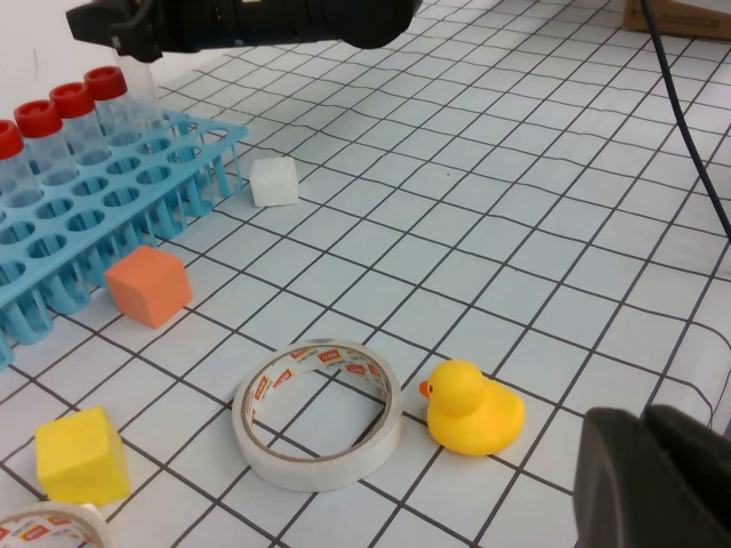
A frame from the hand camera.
Operator: Tell me the width of the tape roll at (328, 473) in the real world. (Unit: inches)
Robot: Looks like 3.6 inches.
Operator: Q: distance between the yellow duck at (475, 417) and the tape roll at (328, 473) in inches?
Robot: About 3.2 inches.
